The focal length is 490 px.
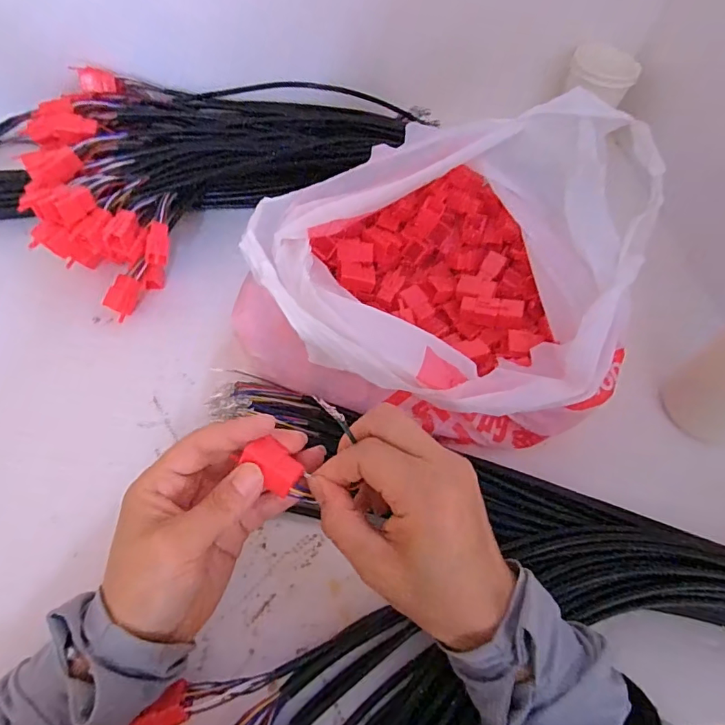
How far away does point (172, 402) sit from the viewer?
0.37 m

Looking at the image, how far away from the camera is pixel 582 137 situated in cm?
38.8

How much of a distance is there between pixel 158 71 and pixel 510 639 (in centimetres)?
73.7

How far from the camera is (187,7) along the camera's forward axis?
1.997 ft

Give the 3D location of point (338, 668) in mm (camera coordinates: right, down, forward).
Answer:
(-14, 176, 280)

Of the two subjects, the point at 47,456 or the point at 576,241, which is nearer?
the point at 47,456

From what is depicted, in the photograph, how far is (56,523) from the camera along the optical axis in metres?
0.32

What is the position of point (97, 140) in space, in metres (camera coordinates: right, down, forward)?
(-0.228, -0.191, 0.419)

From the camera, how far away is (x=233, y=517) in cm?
24.3

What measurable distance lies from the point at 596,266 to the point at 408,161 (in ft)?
0.54

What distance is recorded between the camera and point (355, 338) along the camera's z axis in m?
0.31

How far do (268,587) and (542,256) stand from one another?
12.26 inches

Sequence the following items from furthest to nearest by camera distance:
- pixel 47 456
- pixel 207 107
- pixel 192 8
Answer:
pixel 192 8, pixel 207 107, pixel 47 456

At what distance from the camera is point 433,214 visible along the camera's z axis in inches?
16.60

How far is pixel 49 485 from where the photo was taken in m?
0.33

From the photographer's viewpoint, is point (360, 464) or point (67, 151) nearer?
point (360, 464)

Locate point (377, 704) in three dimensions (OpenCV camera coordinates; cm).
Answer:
(0.8, 18.9, 26.8)

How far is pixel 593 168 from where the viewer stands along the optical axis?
38.6 centimetres

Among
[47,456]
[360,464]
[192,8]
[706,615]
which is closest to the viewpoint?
[360,464]

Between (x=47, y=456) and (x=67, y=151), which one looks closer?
(x=47, y=456)

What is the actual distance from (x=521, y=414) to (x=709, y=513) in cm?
19.3

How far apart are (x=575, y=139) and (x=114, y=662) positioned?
45.5 cm

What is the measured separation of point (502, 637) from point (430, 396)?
0.14m
